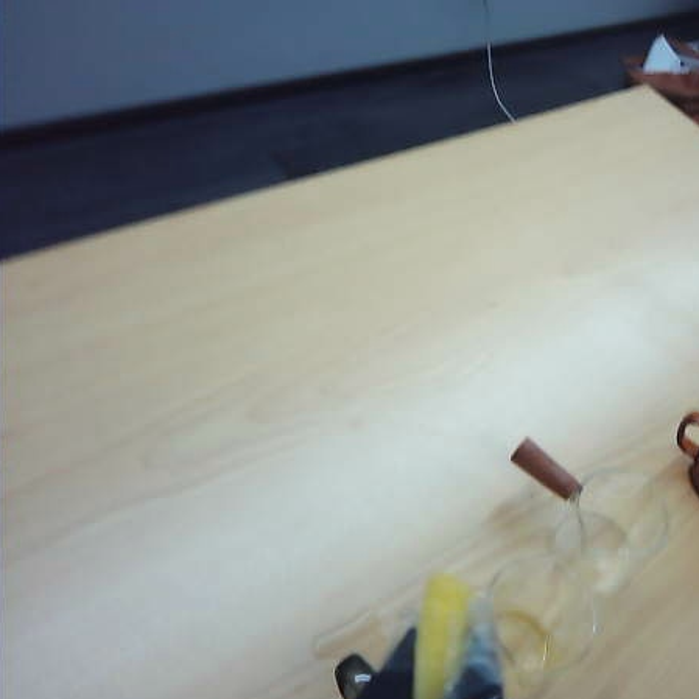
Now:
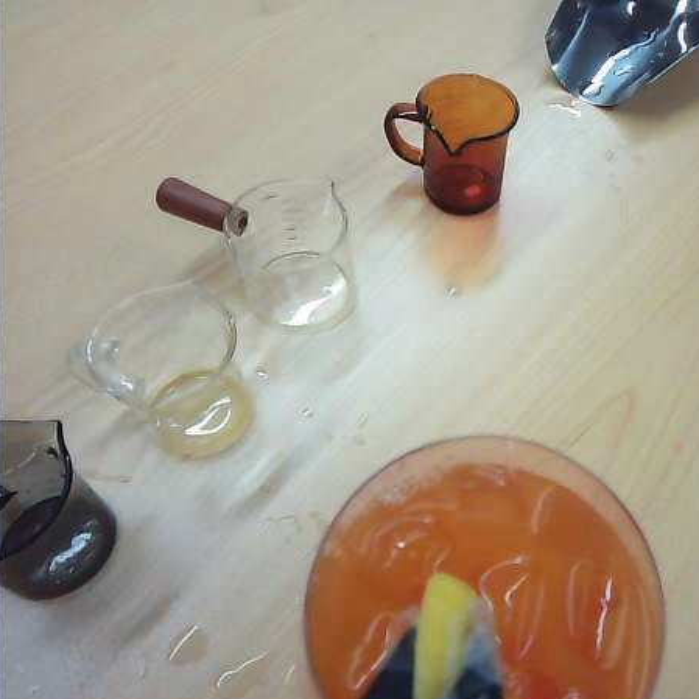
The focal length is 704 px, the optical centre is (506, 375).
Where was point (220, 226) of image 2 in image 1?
[561, 494]
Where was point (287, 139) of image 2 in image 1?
[582, 398]
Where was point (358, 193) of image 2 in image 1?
[634, 466]
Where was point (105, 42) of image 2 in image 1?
[445, 270]
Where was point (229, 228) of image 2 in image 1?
[572, 500]
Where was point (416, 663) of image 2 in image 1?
on the gripper
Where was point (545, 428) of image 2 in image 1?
out of view
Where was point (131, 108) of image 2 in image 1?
[464, 337]
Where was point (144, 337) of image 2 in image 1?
[469, 562]
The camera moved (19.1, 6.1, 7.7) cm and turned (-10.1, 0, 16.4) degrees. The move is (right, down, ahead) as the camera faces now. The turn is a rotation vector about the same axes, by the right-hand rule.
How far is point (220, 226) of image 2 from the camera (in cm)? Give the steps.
Same point in image 1: (561, 494)
Lens distortion: small
Without the rotation = (561, 494) rotated by (10.1, 0, -16.4) degrees = (574, 350)
Parallax in x = 574 - 220 = 354 px
Pixels from centre = 574 - 506 = 68 px
Depth = (focal length · move right - pixels from centre · move ahead) / parallax = (704 · 19.1 - 68 · 7.7) / 354 = (13446.4 - 523.6) / 354 = 12922.8 / 354 = 36.5 cm
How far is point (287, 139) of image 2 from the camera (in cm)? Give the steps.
Same point in image 1: (582, 398)
Lens distortion: small
Without the rotation = (582, 398) rotated by (10.1, 0, -16.4) degrees = (569, 252)
Parallax in x = 569 - 287 = 282 px
Pixels from centre = 569 - 506 = 63 px
Depth = (focal length · move right - pixels from centre · move ahead) / parallax = (704 · 19.1 - 63 · 7.7) / 282 = (13446.4 - 485.1) / 282 = 12961.3 / 282 = 46.0 cm
